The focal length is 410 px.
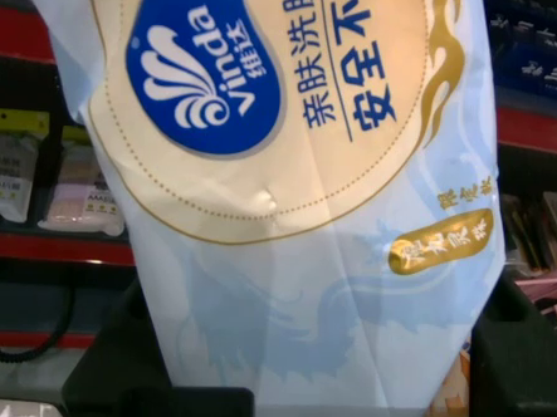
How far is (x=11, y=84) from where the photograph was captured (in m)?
0.723

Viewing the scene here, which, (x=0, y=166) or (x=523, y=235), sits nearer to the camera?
(x=0, y=166)

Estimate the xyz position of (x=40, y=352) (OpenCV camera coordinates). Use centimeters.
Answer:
(-55.6, 33.7, 95.2)

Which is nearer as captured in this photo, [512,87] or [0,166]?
[512,87]

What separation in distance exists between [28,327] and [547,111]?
1.097 meters

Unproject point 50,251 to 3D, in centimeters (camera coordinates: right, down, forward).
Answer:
(-37.4, 7.2, 67.3)

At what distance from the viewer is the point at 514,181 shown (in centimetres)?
101.6

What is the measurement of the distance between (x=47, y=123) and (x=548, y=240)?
108.6 cm

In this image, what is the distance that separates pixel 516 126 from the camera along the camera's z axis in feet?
1.558

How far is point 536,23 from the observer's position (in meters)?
0.531

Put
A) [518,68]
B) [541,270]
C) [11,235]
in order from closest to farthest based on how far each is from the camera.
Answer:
[518,68]
[11,235]
[541,270]

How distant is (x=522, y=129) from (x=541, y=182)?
0.671 meters

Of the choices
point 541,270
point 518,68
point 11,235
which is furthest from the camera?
point 541,270

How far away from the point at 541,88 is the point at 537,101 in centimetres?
1.6

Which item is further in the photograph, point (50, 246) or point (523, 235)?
point (523, 235)

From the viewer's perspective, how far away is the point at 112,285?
1.040 metres

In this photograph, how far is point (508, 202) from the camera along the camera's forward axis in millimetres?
991

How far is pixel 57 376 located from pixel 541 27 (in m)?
1.162

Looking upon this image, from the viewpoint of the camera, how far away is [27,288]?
0.996m

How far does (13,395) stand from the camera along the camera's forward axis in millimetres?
947

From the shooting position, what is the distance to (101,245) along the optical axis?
0.686 m

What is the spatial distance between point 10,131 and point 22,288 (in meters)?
0.447

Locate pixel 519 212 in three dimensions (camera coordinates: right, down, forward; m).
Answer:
(0.576, 0.011, 0.984)
